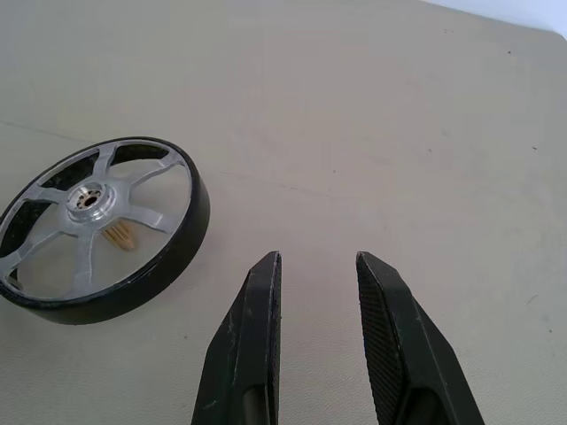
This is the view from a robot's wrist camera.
Question: How far from pixel column 363, row 267 is the spoked rotor at column 97, row 226? In mm, please. Number only.
Answer: 95

Question: How far from pixel column 393, row 327 is pixel column 399, row 294? In mm, please. Number only.
Answer: 9

Question: How far from pixel column 210, row 369 is pixel column 404, row 229? In mm, please. Number only.
Answer: 153

Question: How far from pixel column 67, row 359 is pixel column 37, row 233? In mm, please. Number only.
Answer: 54

Question: From the camera, how far is the spoked rotor at column 97, row 226? In mm, please. Number only.
Answer: 126

Question: If you measured from the camera, how much farther would pixel column 37, row 233 be than pixel column 393, row 327? In mm, please. Number only.
Answer: 75

Question: camera to pixel column 210, row 369 distance pls
In mm, please. Number only.
Answer: 62

Question: Which one is less deep in the scene, pixel column 399, row 294 or pixel column 404, row 229?
Answer: pixel column 399, row 294

